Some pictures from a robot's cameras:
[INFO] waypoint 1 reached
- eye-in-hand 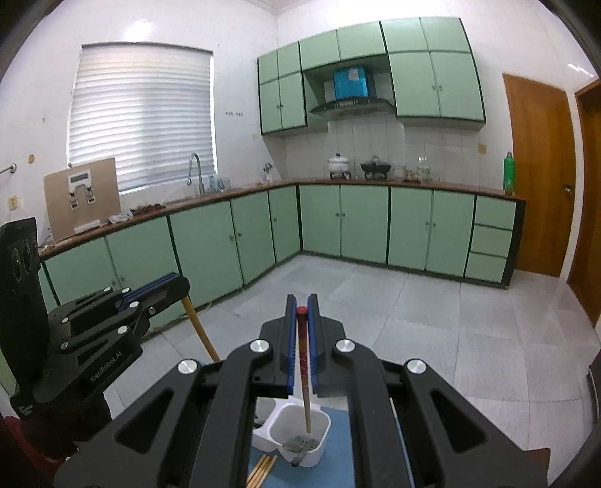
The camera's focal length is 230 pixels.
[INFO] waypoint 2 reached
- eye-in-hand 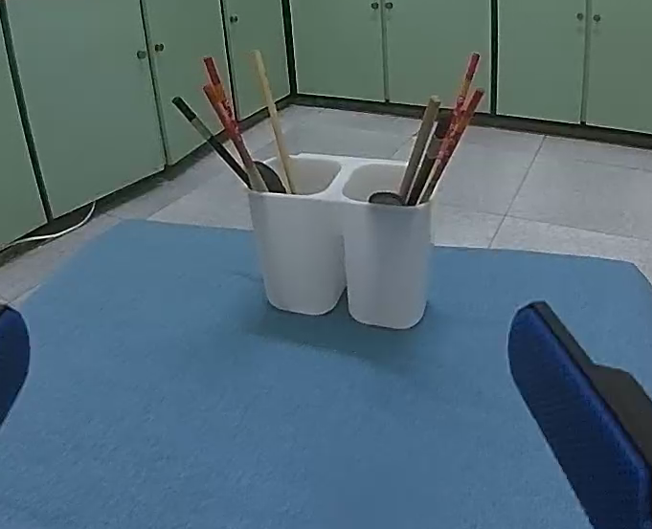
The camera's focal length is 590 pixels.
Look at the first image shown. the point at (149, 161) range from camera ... 5 ft.
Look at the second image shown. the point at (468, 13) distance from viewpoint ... 7 ft.
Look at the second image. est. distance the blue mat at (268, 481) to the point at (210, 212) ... 5 ft.
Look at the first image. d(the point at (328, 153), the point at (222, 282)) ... 6 ft.
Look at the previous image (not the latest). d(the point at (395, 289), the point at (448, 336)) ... 2 ft.
